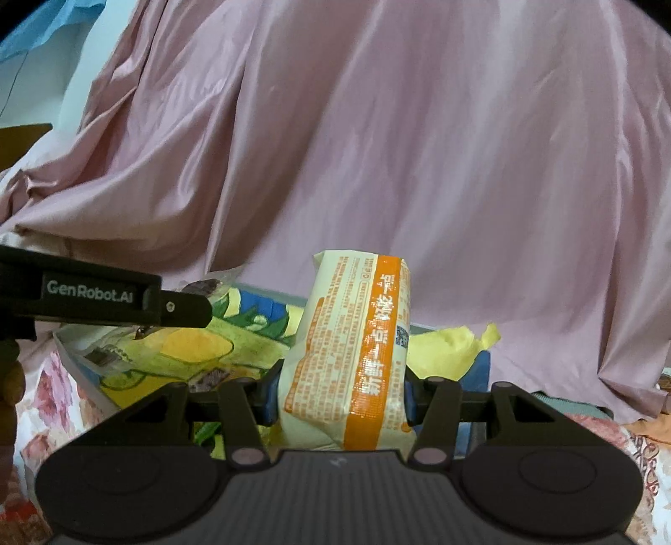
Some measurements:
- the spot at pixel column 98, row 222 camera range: 28.0 centimeters
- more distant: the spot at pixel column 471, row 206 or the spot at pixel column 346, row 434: the spot at pixel column 471, row 206
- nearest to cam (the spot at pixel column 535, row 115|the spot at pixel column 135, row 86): the spot at pixel column 535, row 115
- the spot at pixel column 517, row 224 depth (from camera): 32.8 centimeters
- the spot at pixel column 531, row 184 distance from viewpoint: 30.2 centimeters
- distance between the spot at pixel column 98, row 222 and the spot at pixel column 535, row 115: 52.3 centimeters
